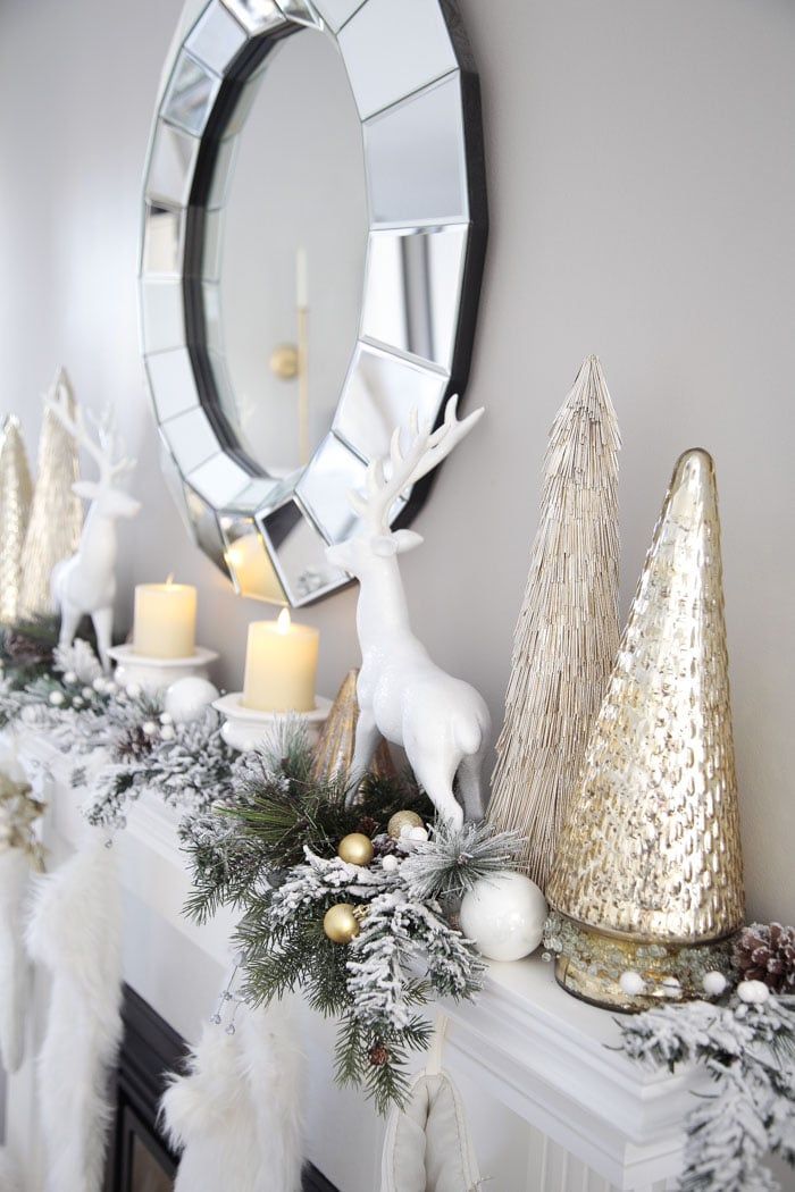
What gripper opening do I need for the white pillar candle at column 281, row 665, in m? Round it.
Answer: 0.07
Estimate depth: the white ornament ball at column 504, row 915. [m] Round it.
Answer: 1.13
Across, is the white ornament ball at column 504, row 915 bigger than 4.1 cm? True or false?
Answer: True
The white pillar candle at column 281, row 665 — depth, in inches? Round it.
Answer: 61
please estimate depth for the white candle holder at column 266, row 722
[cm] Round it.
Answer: 152
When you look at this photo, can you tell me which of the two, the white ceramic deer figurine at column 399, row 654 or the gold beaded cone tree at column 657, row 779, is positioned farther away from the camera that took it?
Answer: white ceramic deer figurine
